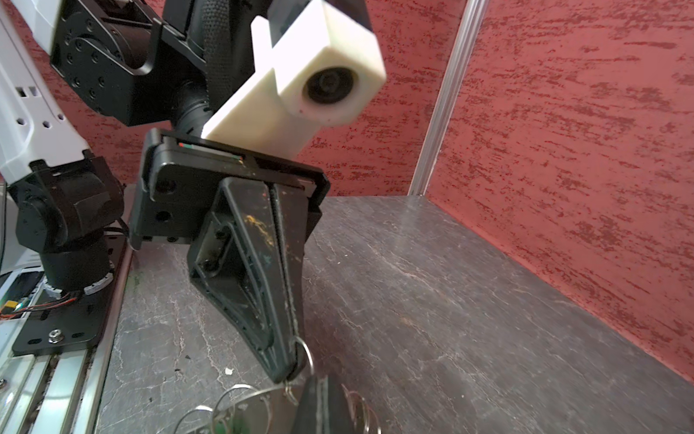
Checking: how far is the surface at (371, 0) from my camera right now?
65.5 cm
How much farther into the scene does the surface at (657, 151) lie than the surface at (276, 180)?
35.1 cm
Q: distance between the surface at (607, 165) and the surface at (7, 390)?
83.6 cm
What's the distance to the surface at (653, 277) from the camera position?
50.5 cm
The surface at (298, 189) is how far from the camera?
15.4 cm
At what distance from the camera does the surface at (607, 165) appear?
55.2 cm
